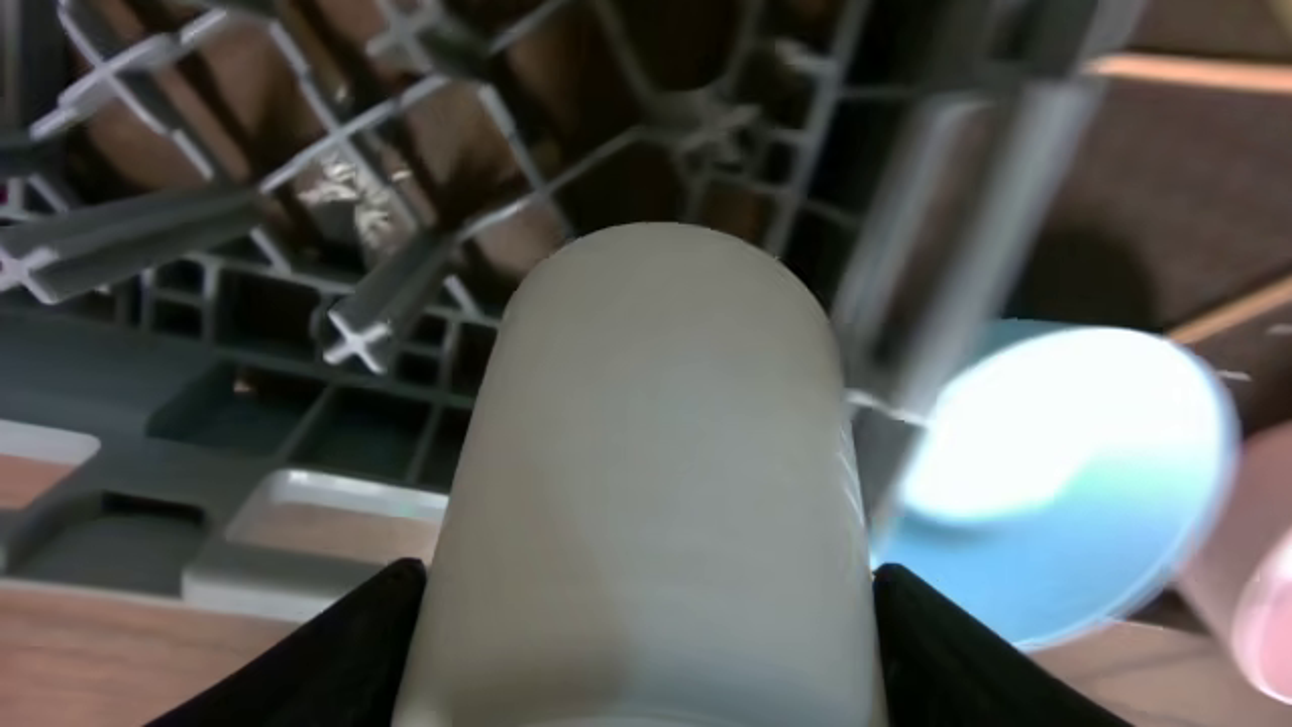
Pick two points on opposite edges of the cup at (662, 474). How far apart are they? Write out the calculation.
Actual size ≈ 5.5 cm
Opposite edges: (457, 474), (856, 474)
Size in the image = 856 - 457 = 399 px
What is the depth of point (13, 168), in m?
0.159
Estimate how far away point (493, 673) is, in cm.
6.5
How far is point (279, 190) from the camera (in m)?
0.188
